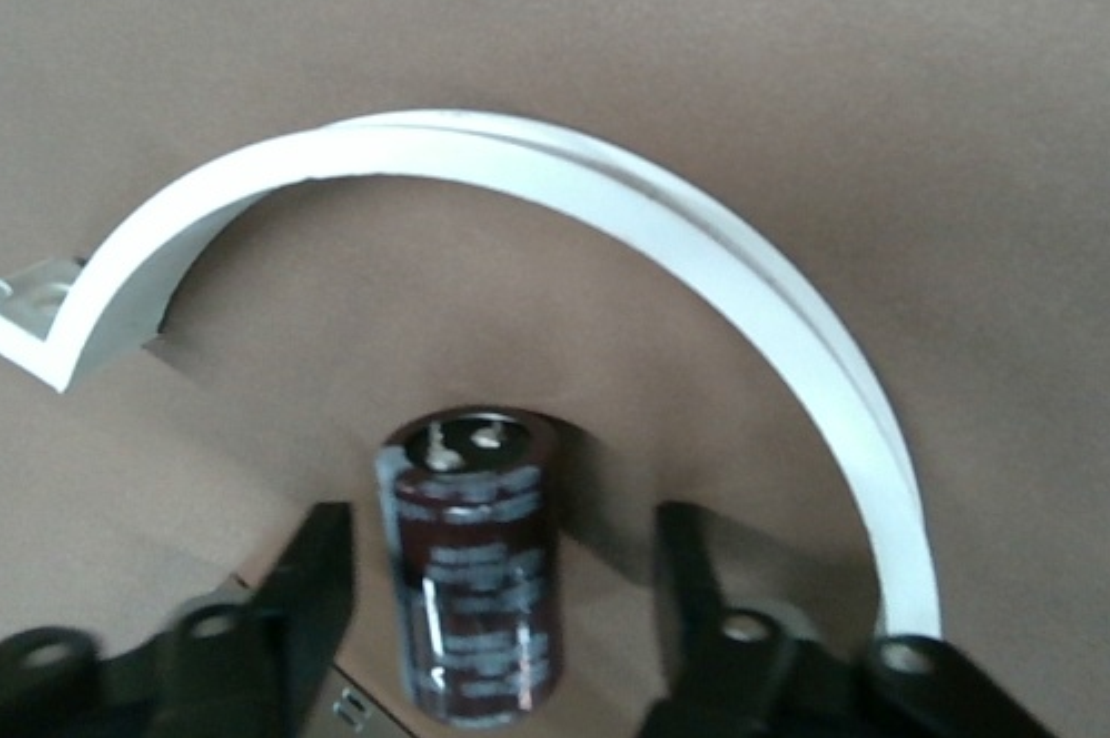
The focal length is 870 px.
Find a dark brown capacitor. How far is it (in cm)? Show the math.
Position in the image: (470, 565)
Endpoints: (469, 410), (469, 727)
Span in pixels = 727 - 410 = 317 px
True span ≈ 5.1 cm
Distance = focal length · true span / span in pixels = 870 · 5.1 / 317 = 14.0 cm
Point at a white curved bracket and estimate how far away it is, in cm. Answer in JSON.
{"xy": [503, 163], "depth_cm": 11.9}
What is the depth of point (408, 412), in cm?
16.3
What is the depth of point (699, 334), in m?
0.143
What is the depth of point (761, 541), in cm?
14.9
